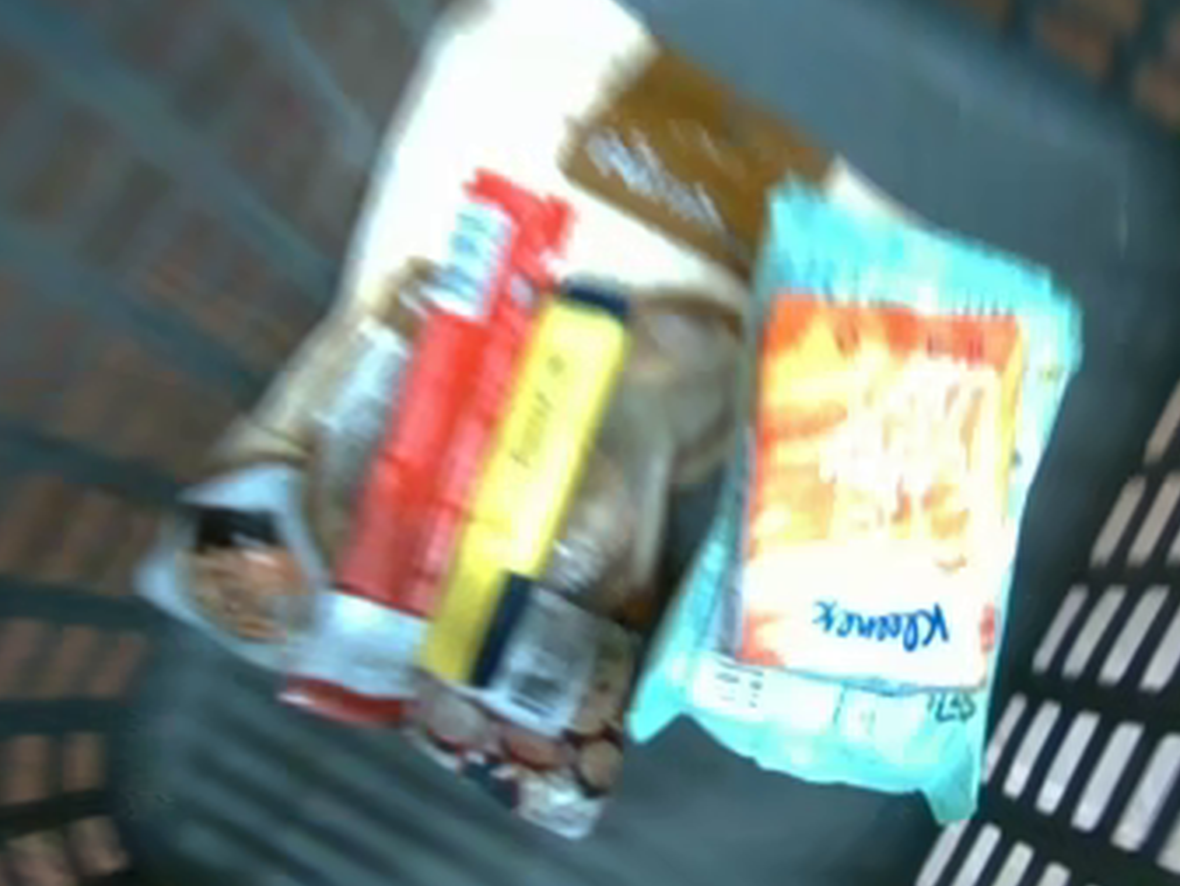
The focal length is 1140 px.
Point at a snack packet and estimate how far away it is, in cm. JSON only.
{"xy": [877, 502], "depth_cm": 22.3}
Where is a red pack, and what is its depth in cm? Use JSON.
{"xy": [439, 397], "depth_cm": 31.6}
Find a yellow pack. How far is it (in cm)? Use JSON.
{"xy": [533, 450], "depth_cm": 31.5}
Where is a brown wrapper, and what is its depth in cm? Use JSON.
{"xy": [670, 169], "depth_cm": 32.4}
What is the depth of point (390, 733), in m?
0.34
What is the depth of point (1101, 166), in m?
0.36
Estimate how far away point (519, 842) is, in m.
0.34
